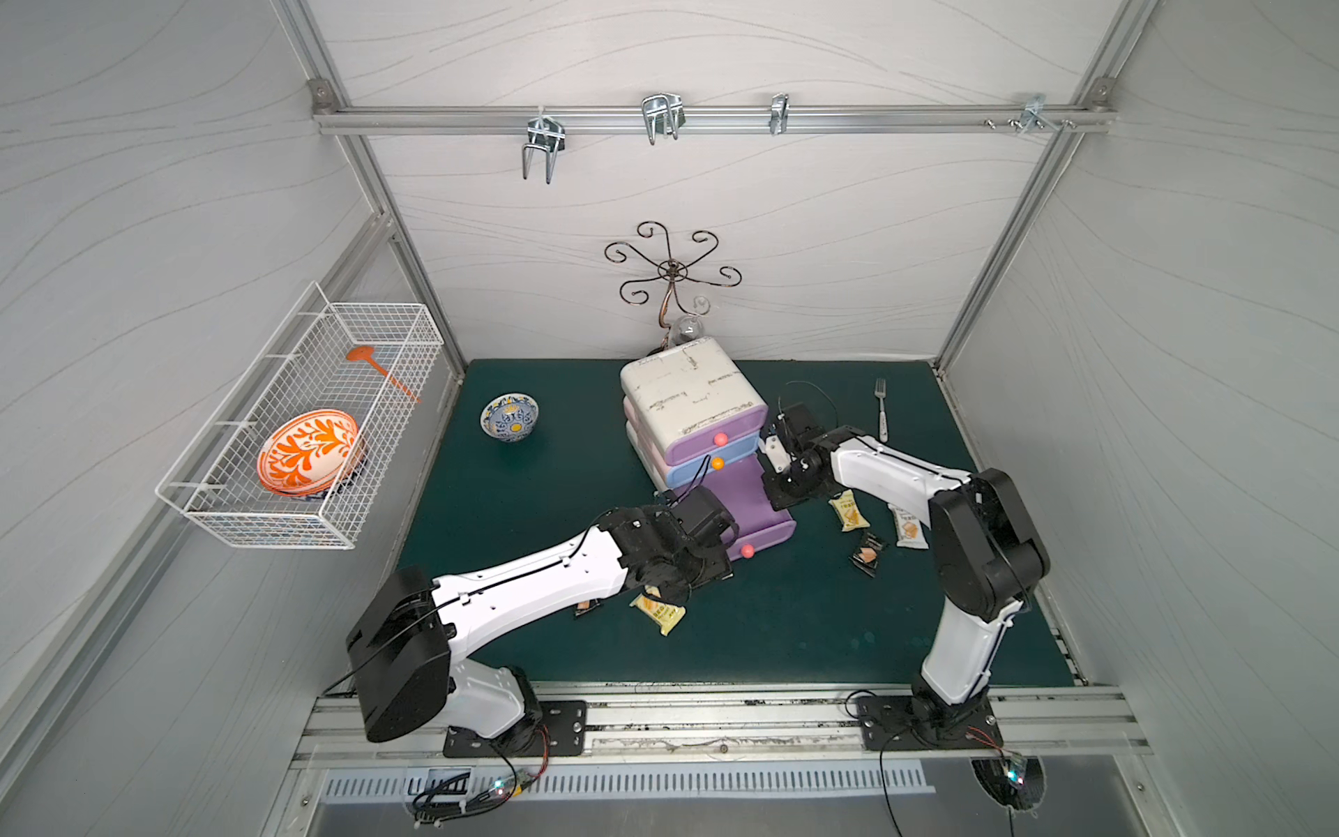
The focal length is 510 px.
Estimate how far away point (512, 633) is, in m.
0.483
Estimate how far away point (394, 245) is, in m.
0.974
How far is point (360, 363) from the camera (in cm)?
78.9
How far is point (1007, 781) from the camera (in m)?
0.730
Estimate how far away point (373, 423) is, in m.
0.635
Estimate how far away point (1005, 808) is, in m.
0.692
